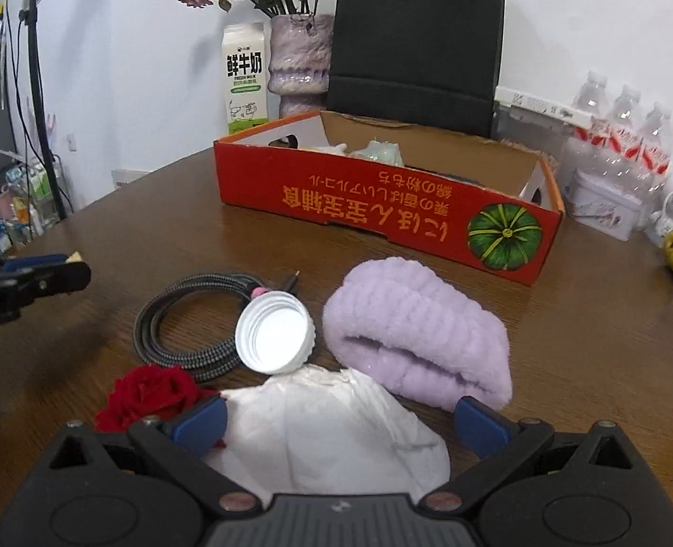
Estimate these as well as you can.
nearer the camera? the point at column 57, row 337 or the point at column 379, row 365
point at column 379, row 365

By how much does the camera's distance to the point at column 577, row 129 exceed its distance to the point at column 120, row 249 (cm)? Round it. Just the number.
10

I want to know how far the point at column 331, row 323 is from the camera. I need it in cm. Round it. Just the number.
18

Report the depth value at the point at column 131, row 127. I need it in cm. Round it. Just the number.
94

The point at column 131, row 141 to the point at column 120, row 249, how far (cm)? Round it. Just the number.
93

